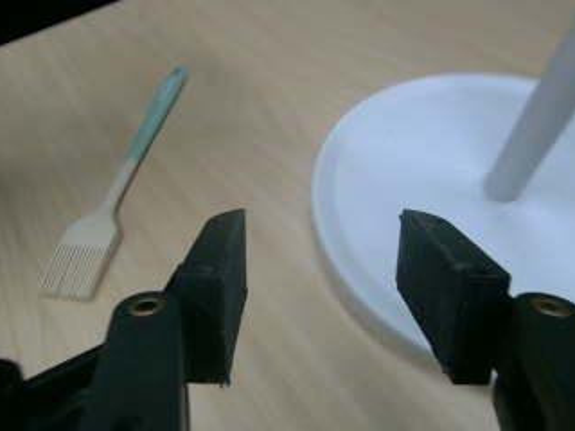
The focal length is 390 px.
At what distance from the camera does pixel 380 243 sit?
0.661ft

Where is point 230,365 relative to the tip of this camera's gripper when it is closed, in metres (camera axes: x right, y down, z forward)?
(-0.021, 0.024, -0.034)

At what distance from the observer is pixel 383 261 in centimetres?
19.5

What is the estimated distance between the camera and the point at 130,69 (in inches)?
13.15

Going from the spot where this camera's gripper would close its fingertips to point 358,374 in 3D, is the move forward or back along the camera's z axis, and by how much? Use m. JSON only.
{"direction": "forward", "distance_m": 0.062}

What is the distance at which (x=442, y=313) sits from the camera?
78mm

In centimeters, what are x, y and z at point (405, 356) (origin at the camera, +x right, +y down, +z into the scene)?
(5.4, 6.4, 17.7)

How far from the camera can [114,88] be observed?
31.8cm

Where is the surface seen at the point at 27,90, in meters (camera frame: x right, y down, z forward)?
(-0.219, -0.105, 0.327)

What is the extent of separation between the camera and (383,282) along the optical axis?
0.617ft

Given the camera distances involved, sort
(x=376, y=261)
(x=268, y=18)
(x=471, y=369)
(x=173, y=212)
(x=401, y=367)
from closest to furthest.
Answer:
1. (x=471, y=369)
2. (x=401, y=367)
3. (x=376, y=261)
4. (x=173, y=212)
5. (x=268, y=18)

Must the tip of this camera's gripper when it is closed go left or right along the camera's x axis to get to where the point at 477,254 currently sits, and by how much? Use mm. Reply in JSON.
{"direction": "right", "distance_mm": 29}

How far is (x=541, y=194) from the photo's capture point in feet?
0.690

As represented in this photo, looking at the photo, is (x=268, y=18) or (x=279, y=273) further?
(x=268, y=18)

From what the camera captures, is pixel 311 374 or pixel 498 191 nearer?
pixel 311 374

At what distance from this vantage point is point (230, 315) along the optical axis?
0.078m

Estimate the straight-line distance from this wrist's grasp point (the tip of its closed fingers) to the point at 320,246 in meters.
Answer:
0.103

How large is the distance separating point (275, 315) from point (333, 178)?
0.085 m

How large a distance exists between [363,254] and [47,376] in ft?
0.513

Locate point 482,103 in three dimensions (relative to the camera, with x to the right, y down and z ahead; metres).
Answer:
(0.129, -0.074, 0.257)

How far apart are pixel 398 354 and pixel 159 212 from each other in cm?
15.6

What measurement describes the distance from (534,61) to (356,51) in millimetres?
135

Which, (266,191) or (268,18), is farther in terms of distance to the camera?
(268,18)

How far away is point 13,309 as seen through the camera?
0.207 metres

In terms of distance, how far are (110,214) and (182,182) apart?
47 mm

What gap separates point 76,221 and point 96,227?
0.014 m

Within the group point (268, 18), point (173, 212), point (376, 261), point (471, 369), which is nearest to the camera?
point (471, 369)
